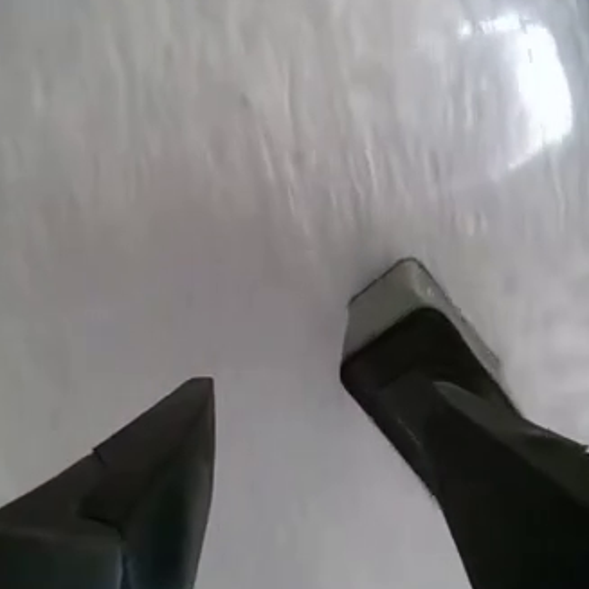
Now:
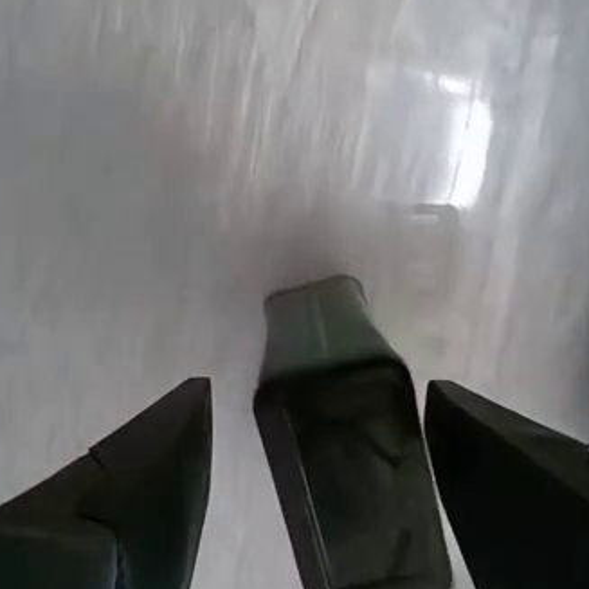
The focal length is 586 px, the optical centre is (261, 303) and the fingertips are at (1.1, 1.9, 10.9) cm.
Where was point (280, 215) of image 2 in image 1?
[333, 234]
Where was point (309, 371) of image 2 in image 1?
[367, 344]
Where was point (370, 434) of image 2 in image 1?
[430, 369]
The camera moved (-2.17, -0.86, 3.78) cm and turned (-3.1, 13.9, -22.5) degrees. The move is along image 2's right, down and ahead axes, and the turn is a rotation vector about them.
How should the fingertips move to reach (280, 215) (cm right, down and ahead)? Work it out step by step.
Same point in image 1: (333, 234)
Lens distortion: small
With the camera's turn undone = (333, 234) rotated by (3.1, -13.9, 22.5) degrees = (221, 208)
Disparity in x = 221 - 280 = -59 px
Pixels from centre = 221 - 261 = -40 px
Depth = (focal length × move right - pixels from centre × move ahead) / disparity = (586 × (-2.17) - (-40) × 3.78) / (-59) = (-1271.62 - (-151.2)) / (-59) = -1120.42 / (-59) = 19.0 cm
Right of the camera = (x - centre x) × depth / focal length = (280 - 261) × 19.0 / 586 = 0.6 cm
Down from the camera = (y - centre y) × depth / focal length = (215 - 303) × 19.0 / 586 = -2.9 cm
From the fingertips = (right, down, depth) - fingertips = (0.6, -2.9, 19.0) - (1.1, 1.9, 10.9) = (-0.5, -4.8, 8.1) cm
Between the fingers? no
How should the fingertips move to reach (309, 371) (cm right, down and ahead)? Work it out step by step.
Same point in image 1: (367, 344)
Lens distortion: small
With the camera's turn undone = (367, 344) rotated by (3.1, -13.9, 22.5) degrees = (210, 322)
Disparity in x = 210 - 309 = -99 px
Pixels from centre = 210 - 261 = -51 px
Depth = (focal length × move right - pixels from centre × move ahead) / disparity = (586 × (-2.17) - (-51) × 3.78) / (-99) = (-1271.62 - (-192.78)) / (-99) = -1078.84 / (-99) = 10.9 cm
Right of the camera = (x - centre x) × depth / focal length = (309 - 261) × 10.9 / 586 = 0.9 cm
Down from the camera = (y - centre y) × depth / focal length = (371 - 303) × 10.9 / 586 = 1.3 cm
From the fingertips = (right, down, depth) - fingertips = (0.9, 1.3, 10.9) - (1.1, 1.9, 10.9) = (-0.2, -0.6, 0.0) cm
Between the fingers? yes
